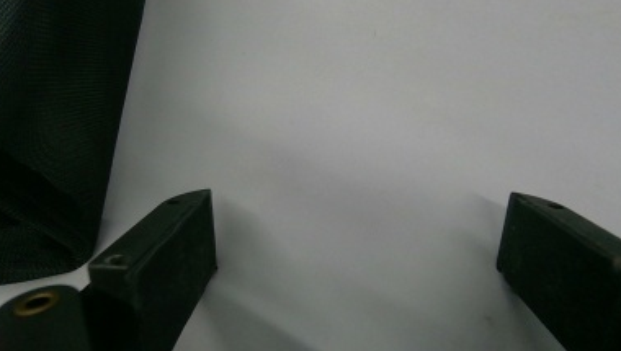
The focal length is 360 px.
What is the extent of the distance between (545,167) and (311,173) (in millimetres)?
78

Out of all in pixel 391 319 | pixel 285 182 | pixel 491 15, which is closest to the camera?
pixel 391 319

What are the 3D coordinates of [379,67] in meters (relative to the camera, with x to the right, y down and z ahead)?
(0.028, -0.043, 0.141)

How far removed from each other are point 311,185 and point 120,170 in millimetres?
64

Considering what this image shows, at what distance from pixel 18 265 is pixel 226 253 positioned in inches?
2.35

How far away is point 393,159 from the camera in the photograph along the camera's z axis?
119 millimetres

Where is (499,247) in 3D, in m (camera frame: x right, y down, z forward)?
(0.056, 0.021, 0.103)

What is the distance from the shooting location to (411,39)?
0.148 meters

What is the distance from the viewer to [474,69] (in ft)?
0.456

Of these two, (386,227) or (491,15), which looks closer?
(386,227)

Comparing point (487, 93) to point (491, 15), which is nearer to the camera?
point (487, 93)

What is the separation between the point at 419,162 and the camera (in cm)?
11.9

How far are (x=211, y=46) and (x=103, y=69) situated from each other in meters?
0.041

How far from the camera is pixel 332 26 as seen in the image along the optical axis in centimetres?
15.3

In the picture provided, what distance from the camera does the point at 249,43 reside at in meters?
0.149

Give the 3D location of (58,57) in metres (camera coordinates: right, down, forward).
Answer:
(-0.081, -0.038, 0.117)

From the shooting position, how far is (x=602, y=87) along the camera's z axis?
0.133 metres

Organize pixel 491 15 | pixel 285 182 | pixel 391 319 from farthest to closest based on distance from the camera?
pixel 491 15 → pixel 285 182 → pixel 391 319

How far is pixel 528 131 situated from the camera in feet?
0.406

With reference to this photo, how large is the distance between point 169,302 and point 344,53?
0.115m

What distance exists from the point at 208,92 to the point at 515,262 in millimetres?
115

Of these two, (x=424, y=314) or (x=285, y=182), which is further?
(x=285, y=182)

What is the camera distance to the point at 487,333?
0.303 ft
